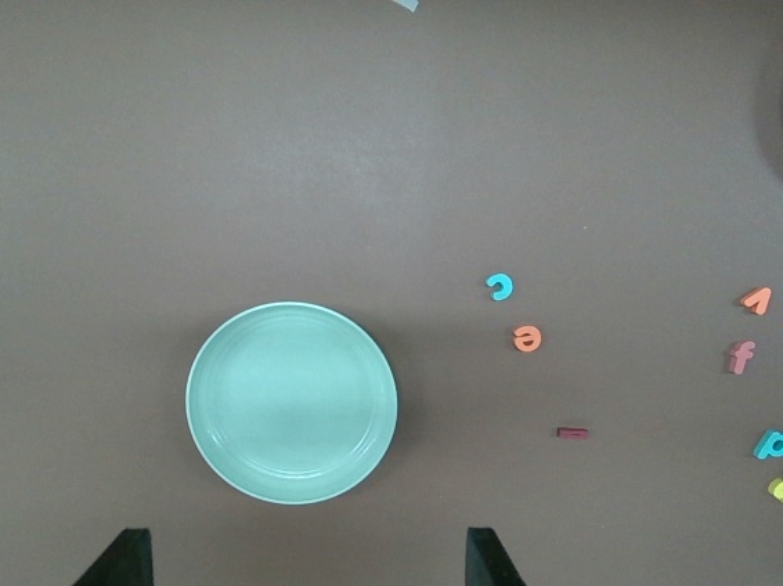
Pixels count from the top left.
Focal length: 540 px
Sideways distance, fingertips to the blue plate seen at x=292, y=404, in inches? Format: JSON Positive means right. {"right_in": -1.6}
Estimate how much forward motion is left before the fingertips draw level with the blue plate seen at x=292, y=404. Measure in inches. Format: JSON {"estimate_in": 14.0}
